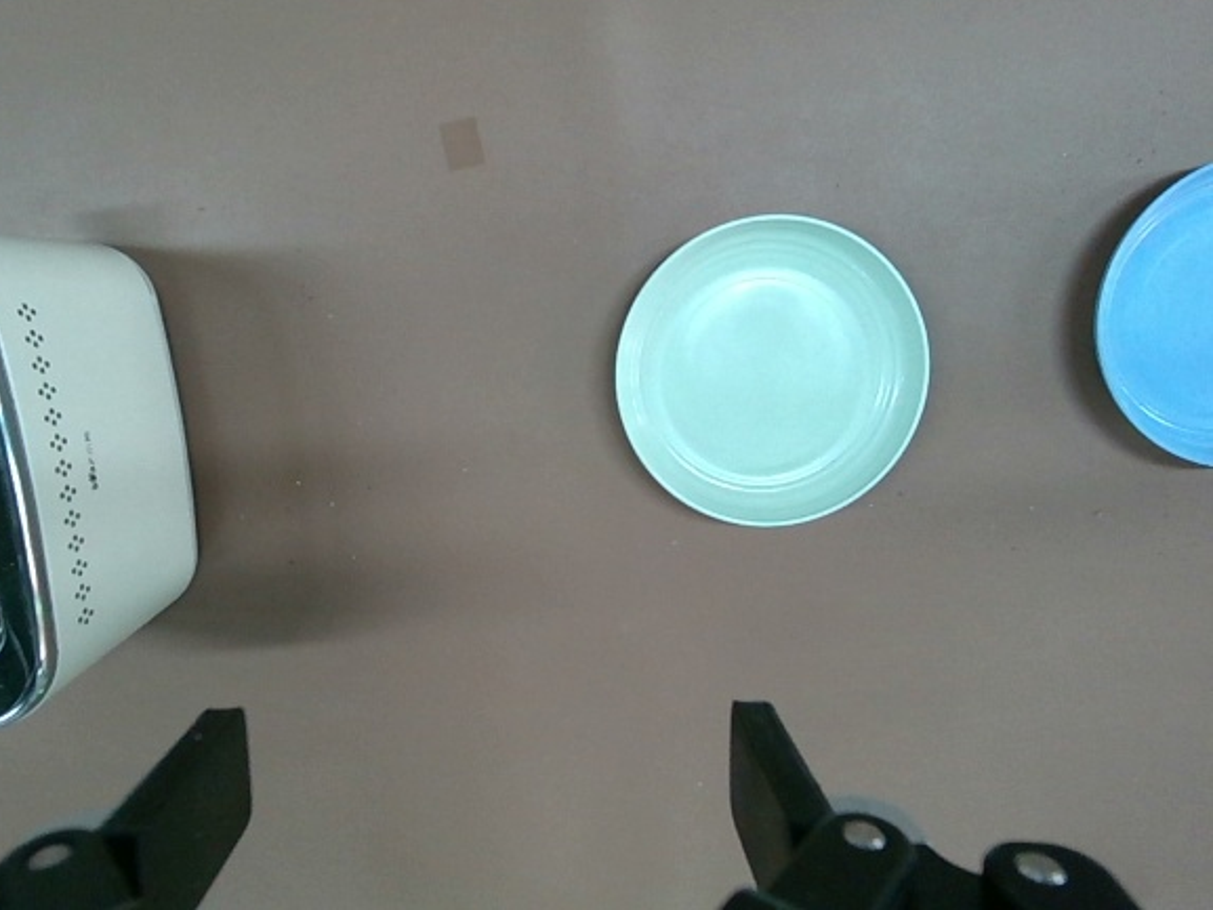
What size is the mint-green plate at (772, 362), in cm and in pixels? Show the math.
Actual span ≈ 20.0 cm
Edge pixels: (617, 369), (928, 369)
Span in the image = 928 - 617 = 311 px
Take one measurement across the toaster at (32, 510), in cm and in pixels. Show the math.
Actual span ≈ 24.3 cm
Edge pixels: (32, 240), (32, 709)
Span in the image = 709 - 240 = 469 px
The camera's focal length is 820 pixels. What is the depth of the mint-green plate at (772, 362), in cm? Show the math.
Distance from the camera = focal length * actual span / span in the image = 820 * 20.0 / 311 = 52.7 cm
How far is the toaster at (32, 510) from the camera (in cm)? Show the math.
Distance from the camera = focal length * actual span / span in the image = 820 * 24.3 / 469 = 42.5 cm
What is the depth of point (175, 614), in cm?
57.7
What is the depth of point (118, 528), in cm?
45.1
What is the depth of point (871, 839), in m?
0.10
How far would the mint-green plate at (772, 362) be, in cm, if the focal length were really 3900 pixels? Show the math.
Distance from the camera = focal length * actual span / span in the image = 3900 * 20.0 / 311 = 250.8 cm
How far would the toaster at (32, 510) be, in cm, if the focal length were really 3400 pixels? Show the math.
Distance from the camera = focal length * actual span / span in the image = 3400 * 24.3 / 469 = 176.2 cm
